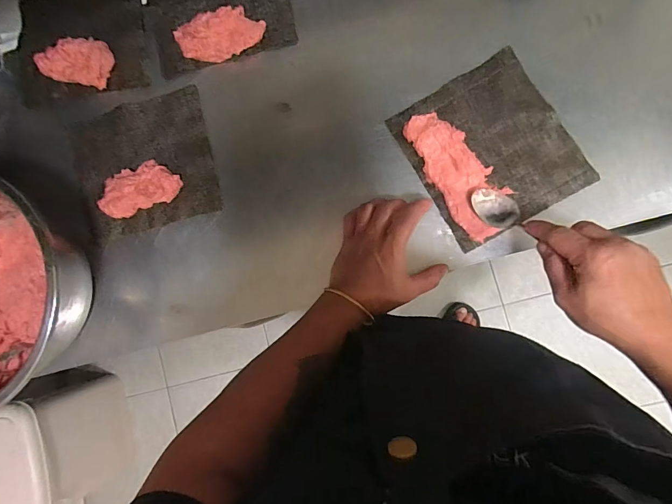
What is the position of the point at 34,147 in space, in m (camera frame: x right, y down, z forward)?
(-0.457, -0.159, 0.559)

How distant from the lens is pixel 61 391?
3.860ft

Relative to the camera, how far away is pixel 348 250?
0.471 meters

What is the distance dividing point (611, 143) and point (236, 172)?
0.480 m

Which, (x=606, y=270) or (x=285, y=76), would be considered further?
(x=285, y=76)

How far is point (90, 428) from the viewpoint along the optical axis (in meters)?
1.216

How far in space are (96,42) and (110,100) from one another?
8.1cm

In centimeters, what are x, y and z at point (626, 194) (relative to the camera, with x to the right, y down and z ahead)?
(35.1, -7.0, 47.9)

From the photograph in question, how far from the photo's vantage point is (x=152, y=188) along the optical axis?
0.500 meters

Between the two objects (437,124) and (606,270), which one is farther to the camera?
(437,124)

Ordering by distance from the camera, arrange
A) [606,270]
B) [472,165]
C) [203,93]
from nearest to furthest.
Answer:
1. [606,270]
2. [472,165]
3. [203,93]

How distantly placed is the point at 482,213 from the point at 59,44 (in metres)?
0.623

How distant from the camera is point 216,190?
52.5 centimetres

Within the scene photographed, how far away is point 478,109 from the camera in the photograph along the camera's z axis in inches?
19.52

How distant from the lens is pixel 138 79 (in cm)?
54.1

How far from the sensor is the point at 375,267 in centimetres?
43.6

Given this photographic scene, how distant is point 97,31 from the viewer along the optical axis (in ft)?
1.808

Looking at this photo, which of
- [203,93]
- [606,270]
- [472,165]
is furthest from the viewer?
[203,93]

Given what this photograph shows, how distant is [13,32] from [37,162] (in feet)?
0.685

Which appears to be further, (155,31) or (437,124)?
(155,31)

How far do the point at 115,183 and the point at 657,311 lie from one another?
61.7 cm

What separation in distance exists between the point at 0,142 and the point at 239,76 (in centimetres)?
37.5

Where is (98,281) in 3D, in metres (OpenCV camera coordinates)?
(-0.337, 0.042, 0.528)
